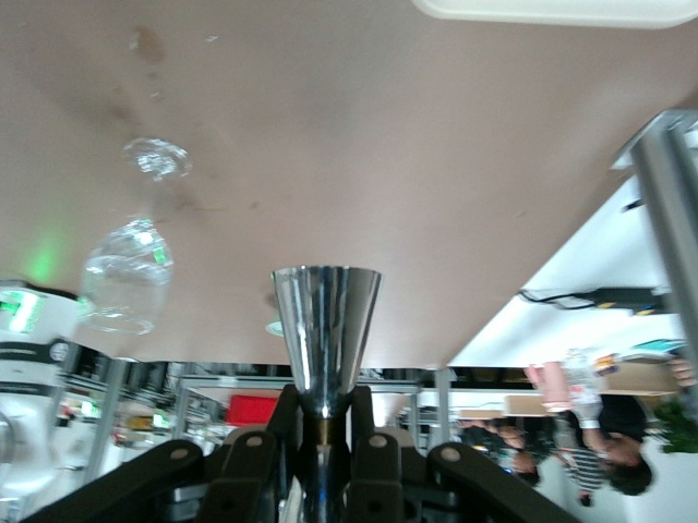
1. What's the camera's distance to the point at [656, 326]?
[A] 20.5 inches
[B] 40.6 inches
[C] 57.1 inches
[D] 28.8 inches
B
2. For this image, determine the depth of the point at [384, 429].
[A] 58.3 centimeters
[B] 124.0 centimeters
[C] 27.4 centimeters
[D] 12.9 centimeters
D
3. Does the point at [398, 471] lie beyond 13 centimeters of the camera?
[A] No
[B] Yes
A
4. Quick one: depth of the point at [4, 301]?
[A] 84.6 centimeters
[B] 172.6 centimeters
A
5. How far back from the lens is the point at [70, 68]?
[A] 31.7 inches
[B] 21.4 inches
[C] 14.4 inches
C
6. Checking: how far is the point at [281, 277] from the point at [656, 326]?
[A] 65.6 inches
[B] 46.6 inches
B
